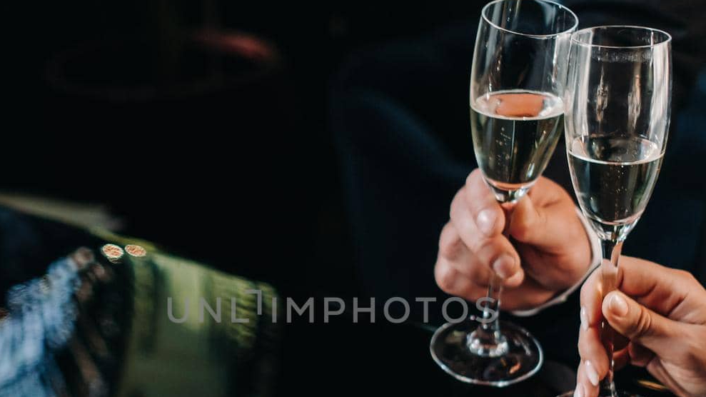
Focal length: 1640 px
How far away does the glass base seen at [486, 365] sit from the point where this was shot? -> Approximately 942 mm.
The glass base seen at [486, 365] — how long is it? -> Approximately 66 mm.
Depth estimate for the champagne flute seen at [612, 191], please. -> Approximately 815 mm.
